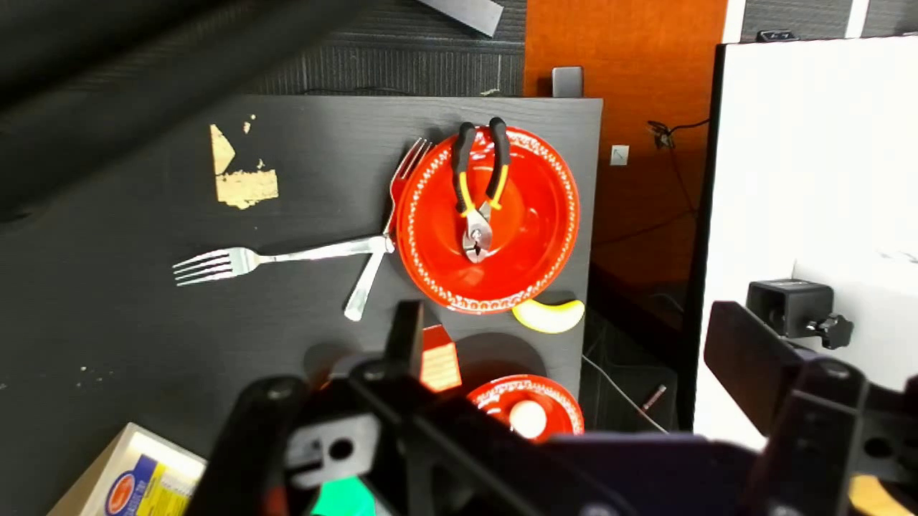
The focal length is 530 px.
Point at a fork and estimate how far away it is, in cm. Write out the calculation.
Location: (231, 262)
Edges: (172, 272), (387, 237)
Span in pixels = sqrt((387 - 172)^2 + (272 - 237)^2) = 218 px
Actual span: about 19.2 cm
Depth = focal length * actual span / span in pixels = 530 * 19.2 / 218 = 46.7 cm
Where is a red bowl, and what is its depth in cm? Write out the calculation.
Location: (483, 287)
Edges: (396, 236), (579, 208)
Span in pixels = sqrt((579 - 396)^2 + (236 - 208)^2) = 185 px
Actual span: about 18.0 cm
Depth = focal length * actual span / span in pixels = 530 * 18.0 / 185 = 51.6 cm
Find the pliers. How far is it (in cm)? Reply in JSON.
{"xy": [476, 237], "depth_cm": 51.2}
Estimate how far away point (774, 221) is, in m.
0.780
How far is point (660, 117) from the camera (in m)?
1.468
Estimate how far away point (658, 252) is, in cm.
158.2
